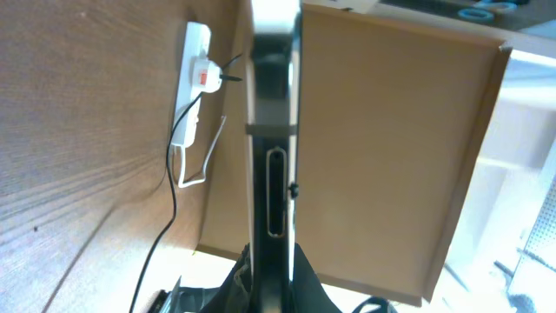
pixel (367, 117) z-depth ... 33.2 inches.
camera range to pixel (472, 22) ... 32.4 inches.
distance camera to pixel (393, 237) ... 36.0 inches.
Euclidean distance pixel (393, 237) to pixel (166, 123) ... 31.0 inches.
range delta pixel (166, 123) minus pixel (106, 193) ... 5.2 inches.
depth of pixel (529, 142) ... 82.0 inches.
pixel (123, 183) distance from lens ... 13.7 inches.
